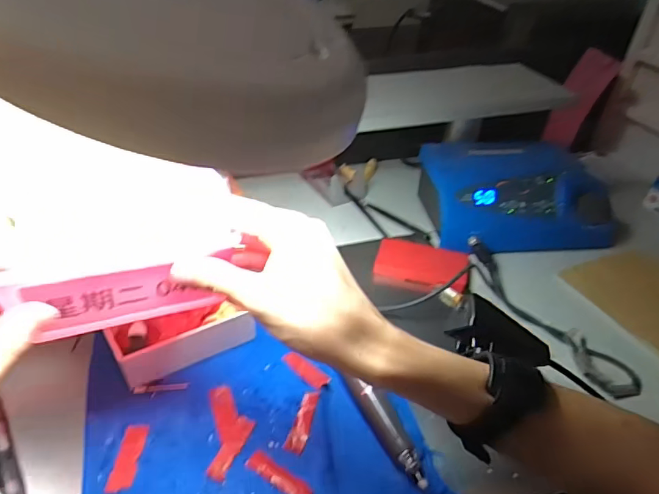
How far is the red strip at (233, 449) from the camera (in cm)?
40.8
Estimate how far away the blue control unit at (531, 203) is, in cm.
64.5
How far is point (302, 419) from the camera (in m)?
0.422
